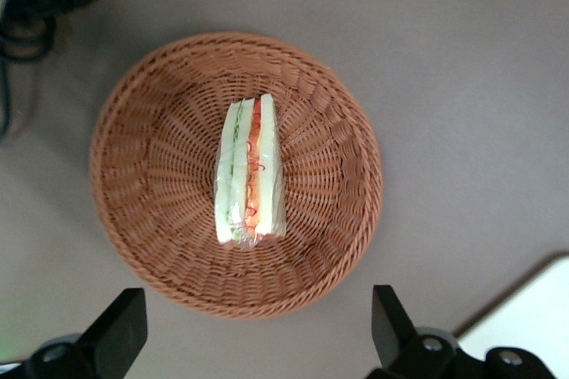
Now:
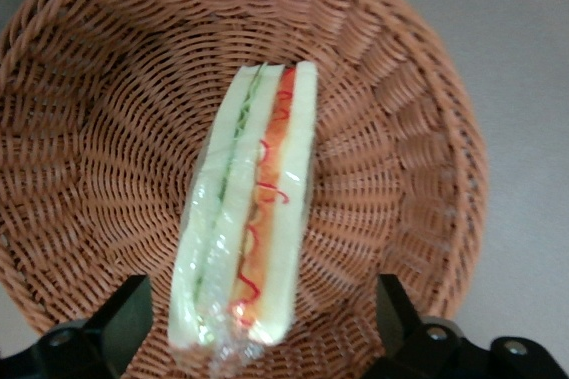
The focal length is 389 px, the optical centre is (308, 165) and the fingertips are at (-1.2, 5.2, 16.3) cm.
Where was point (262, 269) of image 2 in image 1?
[256, 201]
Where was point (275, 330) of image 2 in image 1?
[267, 227]
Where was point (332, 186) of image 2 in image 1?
[297, 162]
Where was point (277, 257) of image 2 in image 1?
[263, 195]
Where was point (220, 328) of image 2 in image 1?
[240, 230]
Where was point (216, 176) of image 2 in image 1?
[227, 163]
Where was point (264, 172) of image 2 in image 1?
[251, 157]
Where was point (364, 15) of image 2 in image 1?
[289, 65]
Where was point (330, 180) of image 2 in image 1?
[295, 159]
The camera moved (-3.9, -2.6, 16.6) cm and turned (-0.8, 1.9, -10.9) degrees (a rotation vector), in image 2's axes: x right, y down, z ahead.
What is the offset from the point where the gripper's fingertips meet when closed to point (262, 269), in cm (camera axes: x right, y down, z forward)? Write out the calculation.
In image 1: (256, 201)
Lens distortion: small
Corrected for the turn = (256, 201) rotated by (0.8, -1.9, 10.9) degrees = (238, 184)
Parallax in y = 184 - 269 = -85 px
Pixels from centre = 184 - 165 = 19 px
Depth = (focal length * move down - pixels from centre * move ahead) / parallax = (389 * (-2.6) - 19 * 16.6) / (-85) = (-1011.4 - 315.4) / (-85) = -1326.8 / (-85) = 15.6 cm
Right of the camera = (x - centre x) * depth / focal length = (262 - 308) * 15.6 / 389 = -1.8 cm
Down from the camera = (y - centre y) * depth / focal length = (269 - 165) * 15.6 / 389 = 4.2 cm
Offset = (right, down, depth) - fingertips = (-1.8, 4.2, 15.6) - (-1.2, 5.2, 16.3) = (-0.6, -1.0, -0.7) cm
Between the fingers? maybe
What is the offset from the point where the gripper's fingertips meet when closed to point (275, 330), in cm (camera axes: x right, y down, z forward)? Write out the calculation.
In image 1: (267, 227)
Lens distortion: small
Corrected for the turn = (267, 227) rotated by (0.8, -1.9, 10.9) degrees = (244, 212)
Parallax in y = 212 - 330 = -118 px
Pixels from centre = 212 - 165 = 47 px
Depth = (focal length * move down - pixels from centre * move ahead) / parallax = (389 * (-2.6) - 47 * 16.6) / (-118) = (-1011.4 - 780.2) / (-118) = -1791.6 / (-118) = 15.2 cm
Right of the camera = (x - centre x) * depth / focal length = (275 - 308) * 15.2 / 389 = -1.3 cm
Down from the camera = (y - centre y) * depth / focal length = (330 - 165) * 15.2 / 389 = 6.4 cm
Offset = (right, down, depth) - fingertips = (-1.3, 6.4, 15.2) - (-1.2, 5.2, 16.3) = (-0.1, 1.2, -1.1) cm
Between the fingers? maybe
